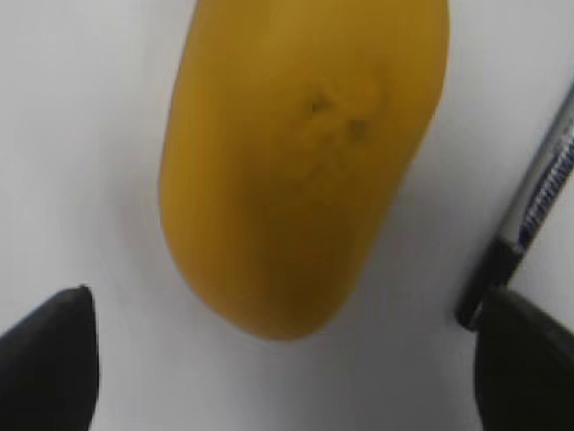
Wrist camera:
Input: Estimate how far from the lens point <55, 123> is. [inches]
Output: 7.7 inches.
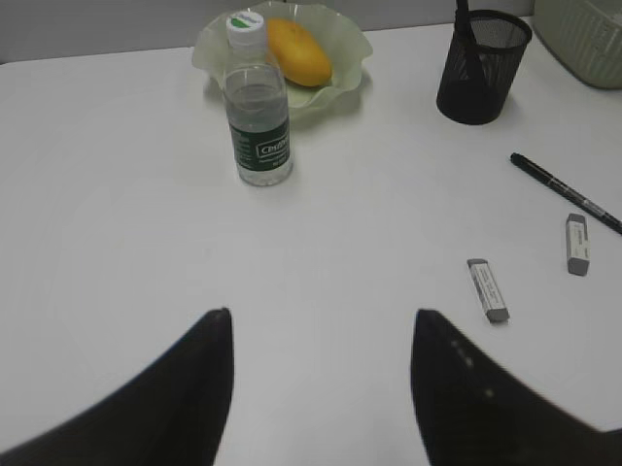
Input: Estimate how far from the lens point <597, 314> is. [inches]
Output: 16.1 inches.
